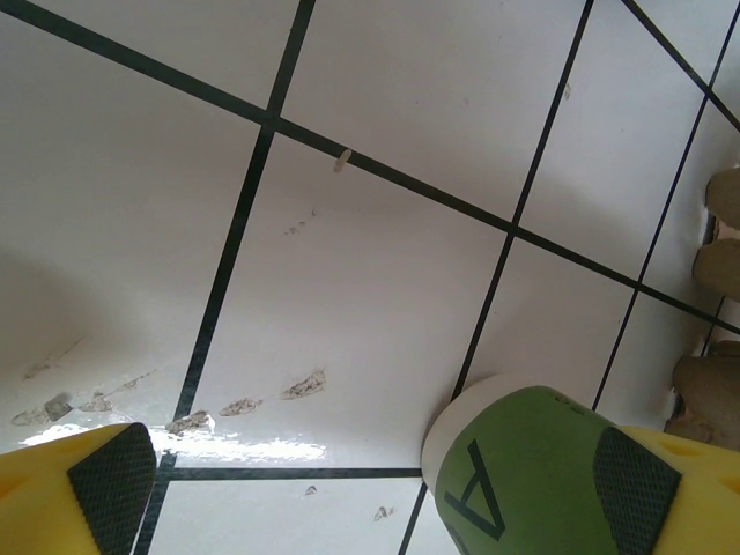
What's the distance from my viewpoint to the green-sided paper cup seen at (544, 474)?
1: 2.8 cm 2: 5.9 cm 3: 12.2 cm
3

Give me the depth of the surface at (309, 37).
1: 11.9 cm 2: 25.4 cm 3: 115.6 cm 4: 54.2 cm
1

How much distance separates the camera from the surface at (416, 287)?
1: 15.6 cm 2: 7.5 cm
1

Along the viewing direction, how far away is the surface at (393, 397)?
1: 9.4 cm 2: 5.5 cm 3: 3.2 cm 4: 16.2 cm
4

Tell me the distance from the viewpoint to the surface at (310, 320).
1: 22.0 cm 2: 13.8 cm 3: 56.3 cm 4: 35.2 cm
2

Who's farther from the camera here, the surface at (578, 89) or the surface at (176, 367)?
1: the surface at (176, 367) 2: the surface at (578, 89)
2

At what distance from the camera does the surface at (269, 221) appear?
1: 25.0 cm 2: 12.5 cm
2

